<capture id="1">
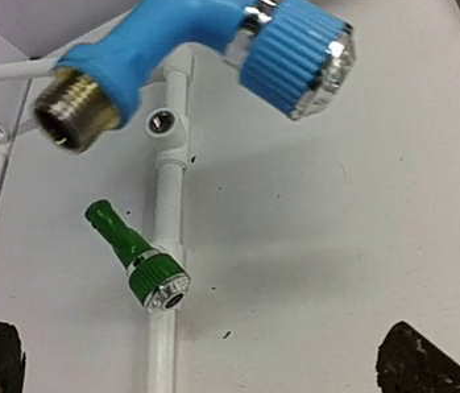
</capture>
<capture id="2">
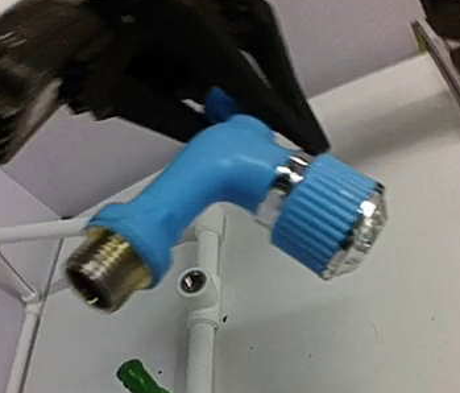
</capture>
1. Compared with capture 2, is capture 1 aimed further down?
yes
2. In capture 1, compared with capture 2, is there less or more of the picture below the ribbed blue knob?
more
